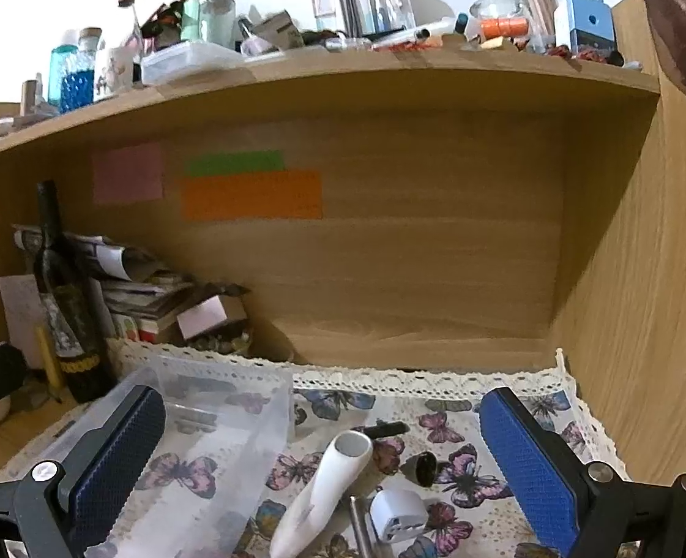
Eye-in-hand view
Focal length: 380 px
(1) Find which of the surface at (54,120) and the surface at (84,518) lies farther from the camera.
A) the surface at (54,120)
B) the surface at (84,518)
Solution: A)
(2) At what distance from the camera does the surface at (421,192) appear?
A) 454mm
B) 1995mm
C) 1218mm
D) 744mm
Solution: A)
(3) Which is closer to where the photo was taken from, the surface at (254,225) or the surface at (530,138)?
A) the surface at (530,138)
B) the surface at (254,225)
Solution: A)
(4) Please estimate how far the surface at (421,192) lies from the surface at (54,120).
A) 425mm
B) 879mm
Solution: A)
(5) Range to the surface at (324,402)?
A) 415mm
B) 1802mm
C) 3756mm
D) 865mm
Solution: A)
(6) What depth would a depth sensor at the camera report for the surface at (301,193)?
A) 476mm
B) 1568mm
C) 864mm
D) 2845mm
Solution: A)
(7) In the actual world, the surface at (530,138) is how far from the surface at (324,402)?
A) 406mm
B) 91mm
C) 192mm
D) 43mm
Solution: A)
